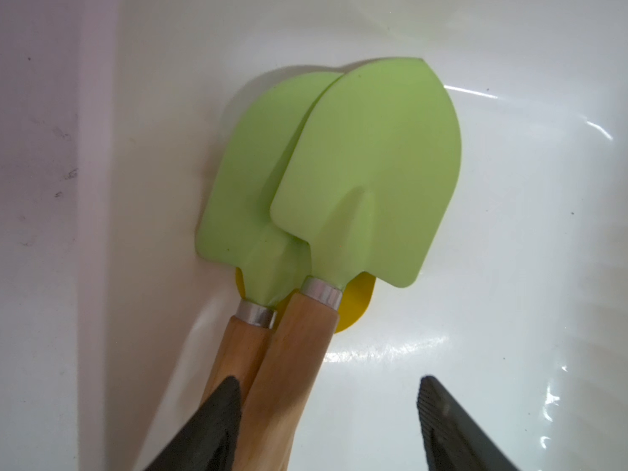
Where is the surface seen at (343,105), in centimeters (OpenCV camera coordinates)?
(1.3, -5.2, 12.0)

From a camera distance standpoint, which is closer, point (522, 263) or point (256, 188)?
point (256, 188)

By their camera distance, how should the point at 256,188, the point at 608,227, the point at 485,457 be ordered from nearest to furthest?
the point at 485,457
the point at 256,188
the point at 608,227

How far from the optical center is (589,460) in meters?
0.151

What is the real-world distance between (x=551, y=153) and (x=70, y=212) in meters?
0.242

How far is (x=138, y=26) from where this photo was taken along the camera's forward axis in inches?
5.07

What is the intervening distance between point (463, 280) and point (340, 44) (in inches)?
5.09

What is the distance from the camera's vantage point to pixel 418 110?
0.400 ft

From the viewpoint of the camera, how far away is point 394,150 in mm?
122

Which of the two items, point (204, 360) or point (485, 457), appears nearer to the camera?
point (485, 457)

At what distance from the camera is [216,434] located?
0.078 m

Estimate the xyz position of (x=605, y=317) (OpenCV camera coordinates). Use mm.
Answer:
(162, 43, 147)

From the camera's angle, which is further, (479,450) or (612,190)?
(612,190)

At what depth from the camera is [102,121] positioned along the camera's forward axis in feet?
0.438

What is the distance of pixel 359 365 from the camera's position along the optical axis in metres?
0.156

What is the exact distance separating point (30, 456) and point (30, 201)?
0.405 feet

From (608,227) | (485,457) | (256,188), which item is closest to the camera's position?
(485,457)

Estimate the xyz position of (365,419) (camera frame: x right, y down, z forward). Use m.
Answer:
(0.030, 0.099, 0.161)

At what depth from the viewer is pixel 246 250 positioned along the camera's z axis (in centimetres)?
12.8

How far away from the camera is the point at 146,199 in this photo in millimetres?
139

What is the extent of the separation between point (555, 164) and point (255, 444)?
192 mm

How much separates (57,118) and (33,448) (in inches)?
6.14

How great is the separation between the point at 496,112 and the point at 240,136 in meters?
0.126
